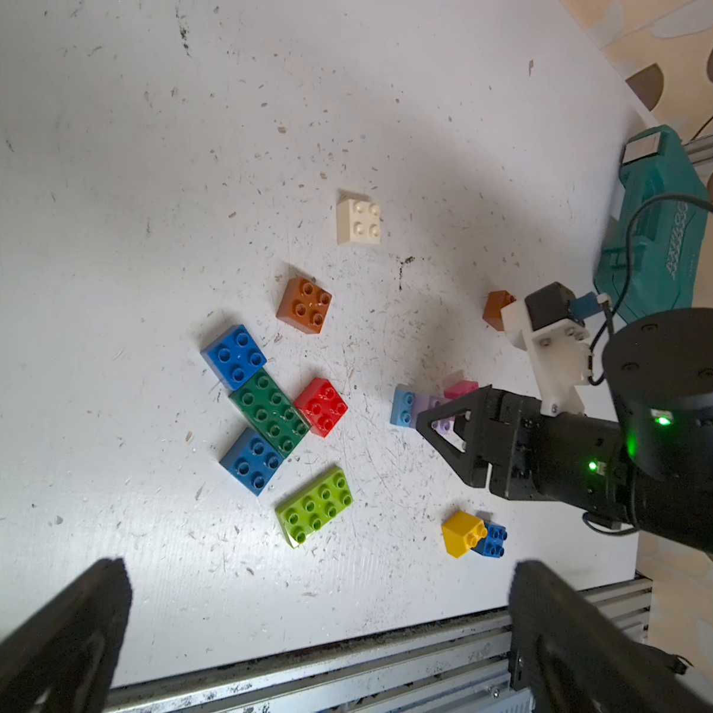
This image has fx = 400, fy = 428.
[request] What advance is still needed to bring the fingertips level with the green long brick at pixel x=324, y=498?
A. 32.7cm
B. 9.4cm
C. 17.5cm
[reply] C. 17.5cm
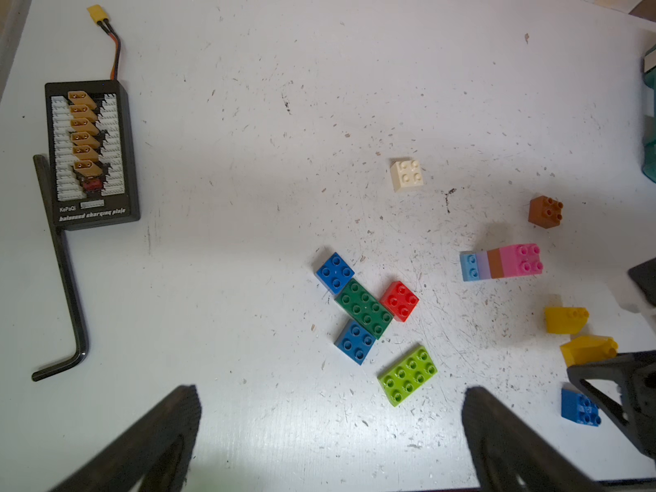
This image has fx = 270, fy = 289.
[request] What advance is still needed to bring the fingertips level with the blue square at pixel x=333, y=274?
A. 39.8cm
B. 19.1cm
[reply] B. 19.1cm
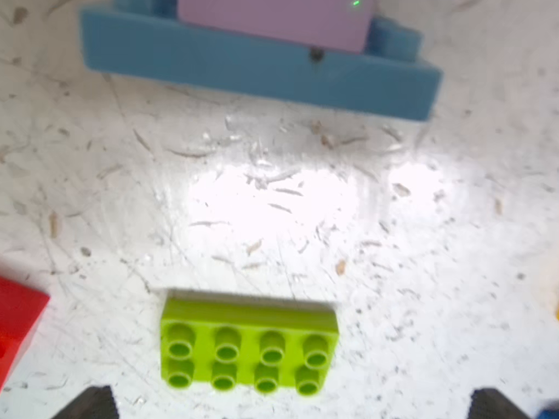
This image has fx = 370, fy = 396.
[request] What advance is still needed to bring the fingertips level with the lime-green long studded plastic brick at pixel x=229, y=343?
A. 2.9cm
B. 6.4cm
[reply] A. 2.9cm
